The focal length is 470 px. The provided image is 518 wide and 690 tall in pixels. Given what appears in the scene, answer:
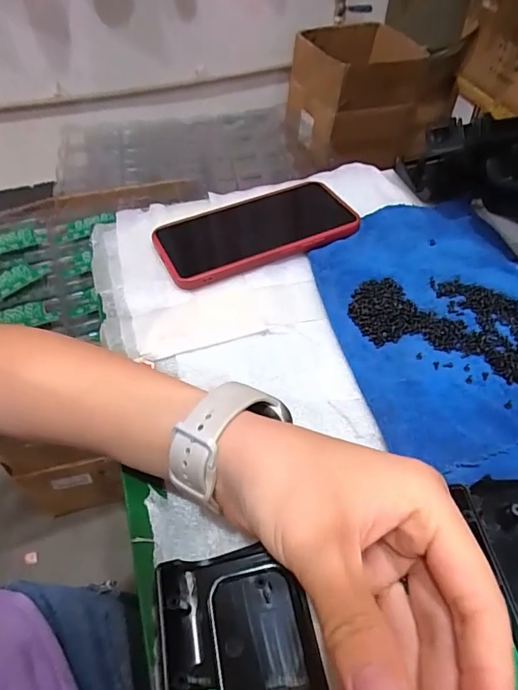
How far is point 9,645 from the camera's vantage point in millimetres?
319

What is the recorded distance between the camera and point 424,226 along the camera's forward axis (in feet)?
1.307

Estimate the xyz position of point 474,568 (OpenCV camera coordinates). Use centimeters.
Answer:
(7.2, 7.5, 15.4)

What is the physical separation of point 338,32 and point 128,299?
140.9 centimetres

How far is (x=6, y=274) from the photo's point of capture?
31.58 inches

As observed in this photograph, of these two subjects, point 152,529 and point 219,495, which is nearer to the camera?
point 219,495

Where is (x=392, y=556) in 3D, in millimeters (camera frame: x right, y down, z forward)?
(52, 82, 179)

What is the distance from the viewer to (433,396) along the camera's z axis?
0.295 meters

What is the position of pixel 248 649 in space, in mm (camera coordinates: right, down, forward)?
(-5, 142, 213)

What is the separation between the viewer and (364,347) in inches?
12.63

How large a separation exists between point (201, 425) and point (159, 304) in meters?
0.180

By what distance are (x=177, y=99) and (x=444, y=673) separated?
1602 millimetres

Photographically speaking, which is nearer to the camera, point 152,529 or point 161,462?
point 161,462

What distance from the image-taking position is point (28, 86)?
1345 millimetres

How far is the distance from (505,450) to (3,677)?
1.140ft

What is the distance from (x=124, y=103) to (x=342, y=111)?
64.3 centimetres

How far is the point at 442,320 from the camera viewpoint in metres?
0.336

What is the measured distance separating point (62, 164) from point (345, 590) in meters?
1.454

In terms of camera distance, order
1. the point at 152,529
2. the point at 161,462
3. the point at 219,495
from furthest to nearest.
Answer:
the point at 152,529 → the point at 161,462 → the point at 219,495

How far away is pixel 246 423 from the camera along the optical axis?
19.7 cm

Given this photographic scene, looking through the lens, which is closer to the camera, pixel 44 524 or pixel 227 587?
pixel 227 587

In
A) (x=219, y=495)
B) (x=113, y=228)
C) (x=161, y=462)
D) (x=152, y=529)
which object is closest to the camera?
(x=219, y=495)

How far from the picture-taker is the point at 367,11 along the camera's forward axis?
1324mm
